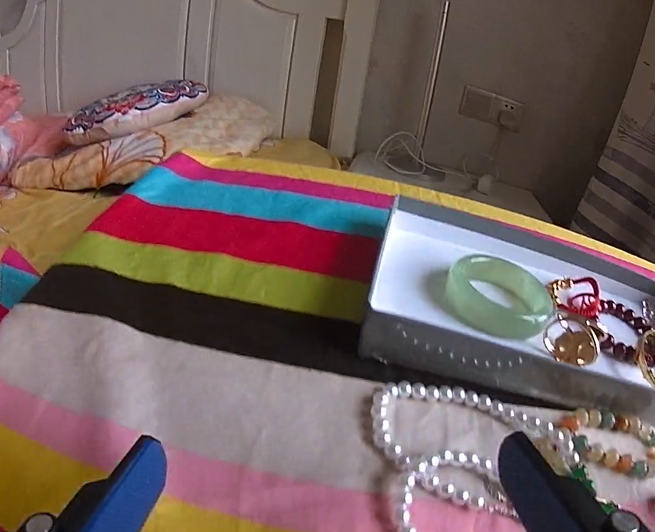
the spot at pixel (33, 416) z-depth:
14.5 centimeters
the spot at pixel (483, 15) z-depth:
85.3 centimeters
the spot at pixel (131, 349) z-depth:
19.3 centimeters
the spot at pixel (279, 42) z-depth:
96.2 centimeters
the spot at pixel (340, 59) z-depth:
94.7 centimeters
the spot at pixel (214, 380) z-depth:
18.4 centimeters
